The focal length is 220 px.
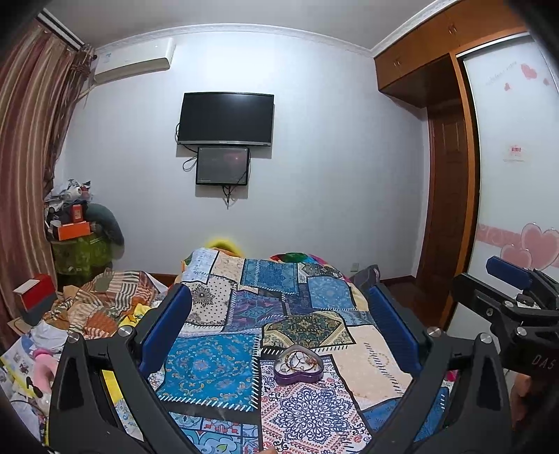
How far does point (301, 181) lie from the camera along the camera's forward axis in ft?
5.70

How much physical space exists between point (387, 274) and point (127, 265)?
2.62 metres

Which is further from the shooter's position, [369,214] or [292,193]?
[369,214]

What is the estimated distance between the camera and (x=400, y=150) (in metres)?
1.87

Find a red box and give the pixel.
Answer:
(35,297)

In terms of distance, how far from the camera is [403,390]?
0.915 feet

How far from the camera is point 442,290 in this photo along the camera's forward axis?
5.288ft

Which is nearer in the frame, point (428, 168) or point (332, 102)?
point (332, 102)

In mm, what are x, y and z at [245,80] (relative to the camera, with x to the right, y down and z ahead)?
(-295, -1215, 1500)

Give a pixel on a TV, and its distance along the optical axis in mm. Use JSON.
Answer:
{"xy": [225, 119], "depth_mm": 1473}

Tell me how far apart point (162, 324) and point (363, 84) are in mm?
2339

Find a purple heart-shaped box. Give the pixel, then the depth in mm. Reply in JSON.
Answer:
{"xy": [298, 364], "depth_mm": 381}

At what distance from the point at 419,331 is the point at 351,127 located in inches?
78.68

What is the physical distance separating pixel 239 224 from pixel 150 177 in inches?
33.37

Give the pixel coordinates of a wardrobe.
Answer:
[513,156]

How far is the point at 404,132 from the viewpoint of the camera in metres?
1.85

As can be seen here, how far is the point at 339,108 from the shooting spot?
1.69 metres

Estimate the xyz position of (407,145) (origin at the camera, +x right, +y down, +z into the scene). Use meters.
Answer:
(1.356, -0.848, 1.875)

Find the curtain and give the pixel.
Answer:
(28,156)

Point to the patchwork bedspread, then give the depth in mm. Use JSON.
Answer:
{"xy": [217, 363], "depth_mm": 397}

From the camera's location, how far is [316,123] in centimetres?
167.4

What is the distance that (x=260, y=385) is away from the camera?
0.33 meters

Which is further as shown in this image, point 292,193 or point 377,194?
point 377,194
